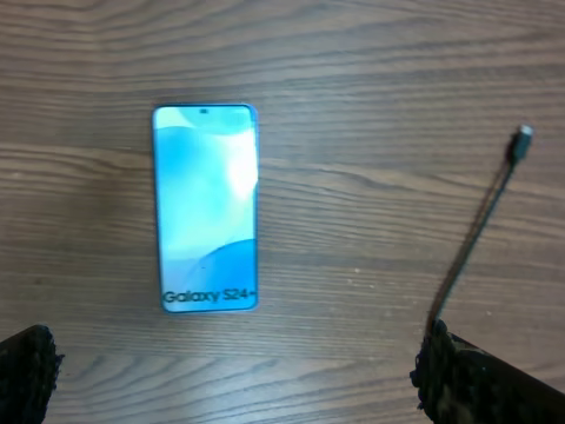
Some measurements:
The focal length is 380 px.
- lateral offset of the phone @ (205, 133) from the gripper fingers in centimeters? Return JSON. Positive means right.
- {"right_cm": -2.8}
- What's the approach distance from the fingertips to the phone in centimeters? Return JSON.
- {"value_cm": 20.6}
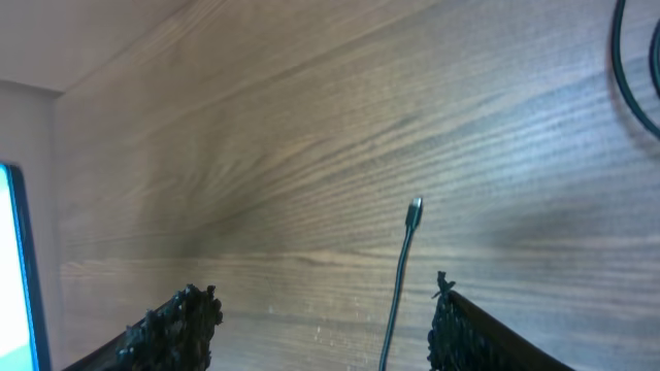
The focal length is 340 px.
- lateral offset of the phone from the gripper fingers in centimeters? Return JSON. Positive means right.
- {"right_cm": -30.8}
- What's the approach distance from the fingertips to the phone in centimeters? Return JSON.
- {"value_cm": 16.7}
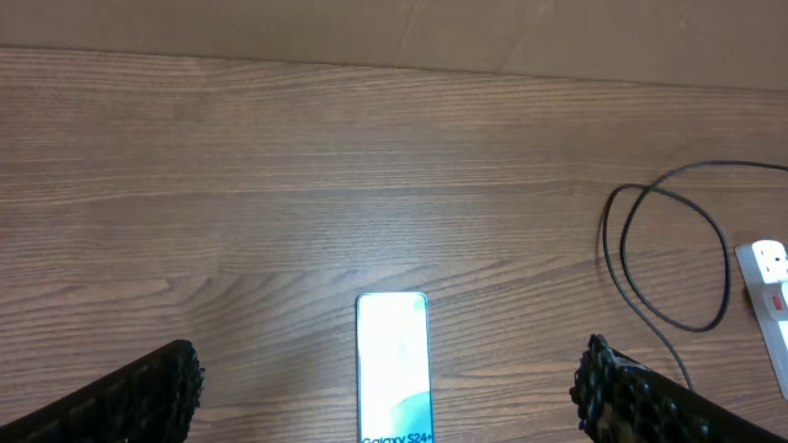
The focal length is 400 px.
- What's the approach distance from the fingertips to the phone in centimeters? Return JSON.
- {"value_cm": 25.2}
